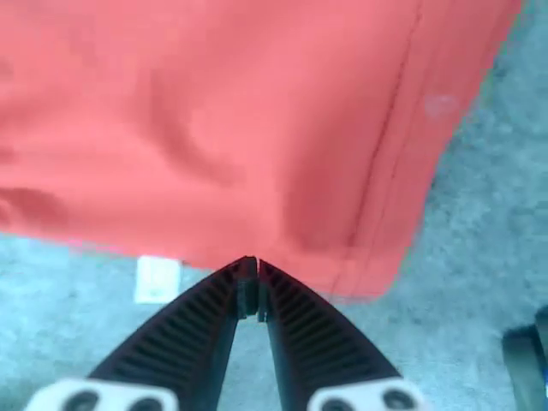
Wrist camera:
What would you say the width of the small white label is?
0.020 metres
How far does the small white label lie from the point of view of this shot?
0.166 metres
